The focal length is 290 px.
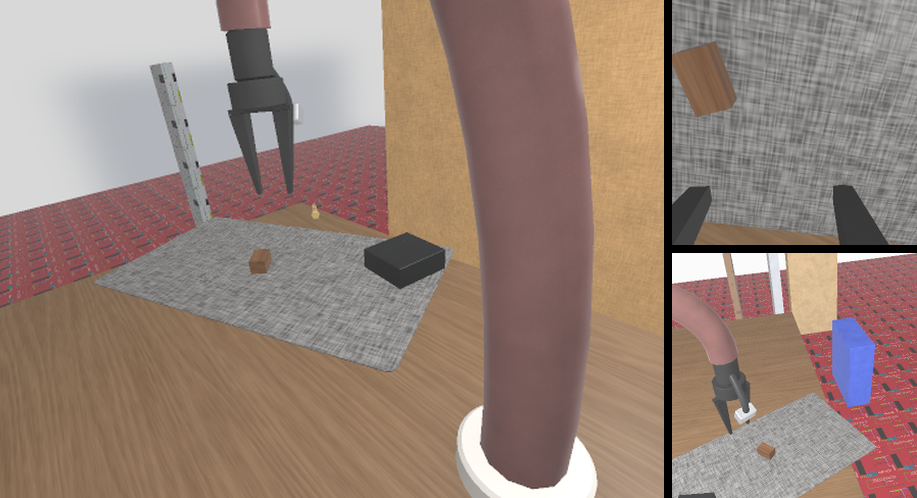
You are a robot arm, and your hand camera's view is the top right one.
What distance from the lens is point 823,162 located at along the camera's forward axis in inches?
9.26

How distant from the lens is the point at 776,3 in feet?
0.63

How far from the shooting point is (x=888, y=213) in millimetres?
254

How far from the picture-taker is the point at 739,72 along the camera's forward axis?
0.21 metres

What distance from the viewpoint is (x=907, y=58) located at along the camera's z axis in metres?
0.20

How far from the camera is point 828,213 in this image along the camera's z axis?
0.25m

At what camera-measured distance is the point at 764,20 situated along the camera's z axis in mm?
197

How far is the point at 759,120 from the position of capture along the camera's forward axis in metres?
0.22

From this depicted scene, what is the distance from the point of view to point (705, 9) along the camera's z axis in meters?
0.19
